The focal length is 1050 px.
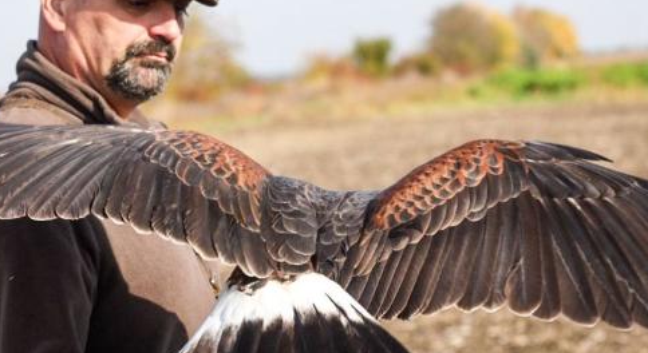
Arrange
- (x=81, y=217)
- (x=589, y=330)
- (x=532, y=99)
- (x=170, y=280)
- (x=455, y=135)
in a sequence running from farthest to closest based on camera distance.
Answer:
(x=532, y=99), (x=455, y=135), (x=589, y=330), (x=170, y=280), (x=81, y=217)

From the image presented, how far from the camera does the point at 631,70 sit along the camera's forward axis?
2408 inches

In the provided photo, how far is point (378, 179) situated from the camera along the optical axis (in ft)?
61.3

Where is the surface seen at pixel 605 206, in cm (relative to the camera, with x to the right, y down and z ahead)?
(75, 8, 280)

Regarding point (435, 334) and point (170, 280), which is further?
point (435, 334)

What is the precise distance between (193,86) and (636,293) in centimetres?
4964

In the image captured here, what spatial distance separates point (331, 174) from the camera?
64.9ft

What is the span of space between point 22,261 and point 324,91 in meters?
50.3

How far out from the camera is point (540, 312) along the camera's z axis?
2.65m

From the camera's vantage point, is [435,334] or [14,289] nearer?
[14,289]

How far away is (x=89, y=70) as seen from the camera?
3025 millimetres

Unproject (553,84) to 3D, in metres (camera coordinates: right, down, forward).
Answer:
(12.77, -5.10, 58.32)

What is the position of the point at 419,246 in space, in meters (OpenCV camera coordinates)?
(0.24, 0.18, 2.66)

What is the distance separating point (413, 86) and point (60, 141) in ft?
177

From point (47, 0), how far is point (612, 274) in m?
1.73

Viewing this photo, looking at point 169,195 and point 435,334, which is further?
point 435,334

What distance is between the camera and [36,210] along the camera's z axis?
2.29m

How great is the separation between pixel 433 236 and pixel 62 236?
92 cm

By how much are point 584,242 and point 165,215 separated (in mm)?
1095

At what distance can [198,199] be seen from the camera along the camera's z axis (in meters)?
2.41

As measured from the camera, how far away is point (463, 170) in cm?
266

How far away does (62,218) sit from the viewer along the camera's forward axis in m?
2.42

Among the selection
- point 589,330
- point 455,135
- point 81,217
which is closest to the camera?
point 81,217
